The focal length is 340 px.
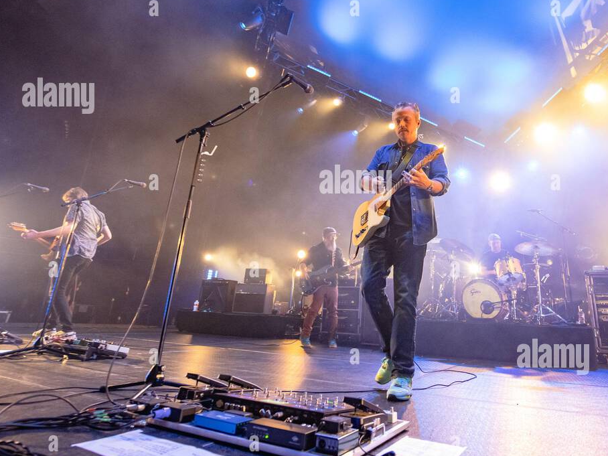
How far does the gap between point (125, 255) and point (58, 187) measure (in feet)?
6.81

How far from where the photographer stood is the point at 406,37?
23.2ft

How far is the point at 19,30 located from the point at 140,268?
199 inches

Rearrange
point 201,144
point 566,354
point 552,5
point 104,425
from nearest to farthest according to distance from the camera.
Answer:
point 104,425 → point 201,144 → point 566,354 → point 552,5

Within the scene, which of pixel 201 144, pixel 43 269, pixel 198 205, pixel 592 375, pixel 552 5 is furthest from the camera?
pixel 198 205

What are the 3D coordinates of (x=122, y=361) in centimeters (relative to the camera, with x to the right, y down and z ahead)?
(-153, 116, 334)

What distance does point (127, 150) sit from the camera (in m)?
7.92

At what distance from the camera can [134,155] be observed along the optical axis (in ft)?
26.4

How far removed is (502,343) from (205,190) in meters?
7.83

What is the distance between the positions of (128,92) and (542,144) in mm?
10290

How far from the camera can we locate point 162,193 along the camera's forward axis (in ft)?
29.1

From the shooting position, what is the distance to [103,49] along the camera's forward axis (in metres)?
6.39

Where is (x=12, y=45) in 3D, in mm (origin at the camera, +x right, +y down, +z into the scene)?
(-4466, -2877, 6061)

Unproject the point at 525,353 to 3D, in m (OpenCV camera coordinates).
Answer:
(2.97, 1.67, 4.24)

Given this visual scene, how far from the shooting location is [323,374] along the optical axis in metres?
2.96

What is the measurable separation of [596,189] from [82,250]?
35.3 ft

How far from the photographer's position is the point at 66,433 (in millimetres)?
1344

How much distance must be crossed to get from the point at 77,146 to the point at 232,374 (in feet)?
21.7

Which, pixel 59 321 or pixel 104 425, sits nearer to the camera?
pixel 104 425

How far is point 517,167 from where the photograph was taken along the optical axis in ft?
31.9

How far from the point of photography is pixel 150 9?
19.8ft

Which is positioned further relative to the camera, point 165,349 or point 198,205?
point 198,205

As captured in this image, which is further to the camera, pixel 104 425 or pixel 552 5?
pixel 552 5
